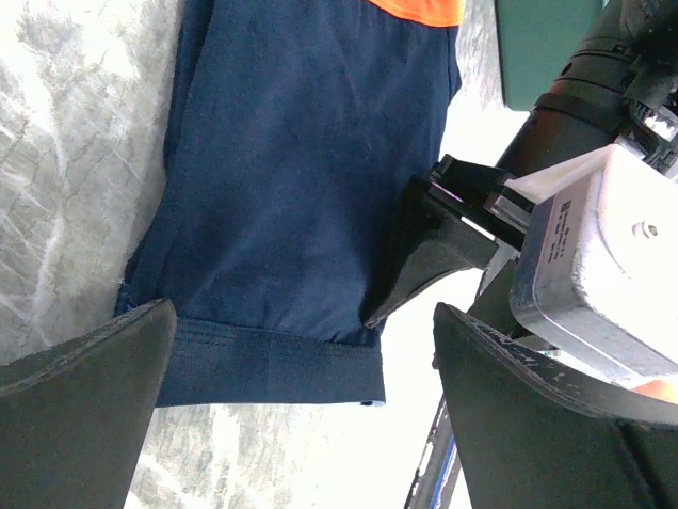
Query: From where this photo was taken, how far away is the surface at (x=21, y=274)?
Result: roughly 5 in
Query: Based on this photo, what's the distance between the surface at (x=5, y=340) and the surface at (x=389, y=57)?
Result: roughly 8 in
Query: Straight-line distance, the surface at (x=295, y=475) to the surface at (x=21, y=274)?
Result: roughly 7 in
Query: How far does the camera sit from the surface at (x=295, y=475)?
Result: roughly 9 in
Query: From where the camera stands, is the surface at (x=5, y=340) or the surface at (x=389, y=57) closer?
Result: the surface at (x=5, y=340)
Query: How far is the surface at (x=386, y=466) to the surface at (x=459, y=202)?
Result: roughly 9 in
